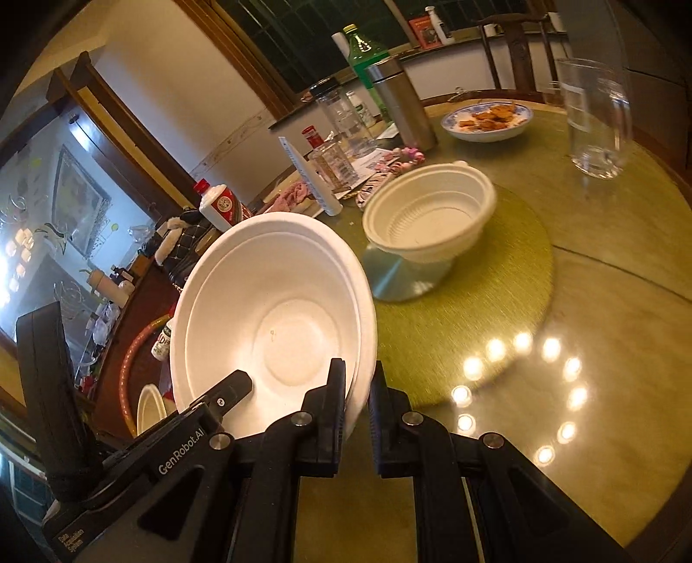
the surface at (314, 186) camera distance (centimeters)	38.9
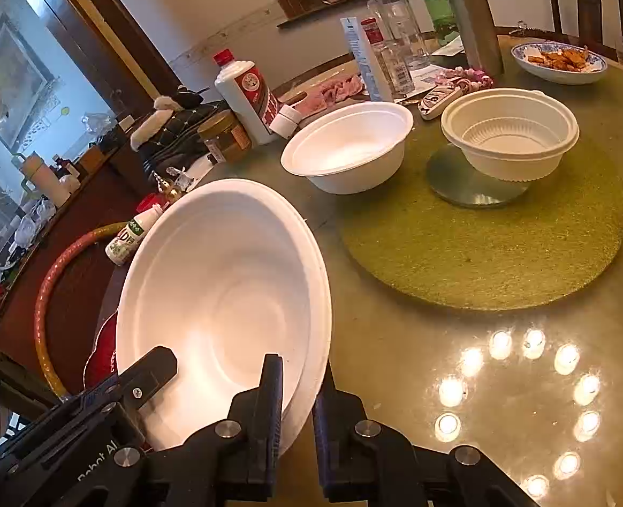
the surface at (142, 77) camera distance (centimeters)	142.5
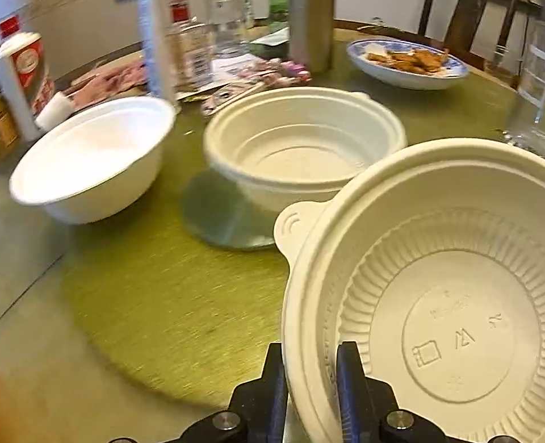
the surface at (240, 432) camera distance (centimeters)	7.2
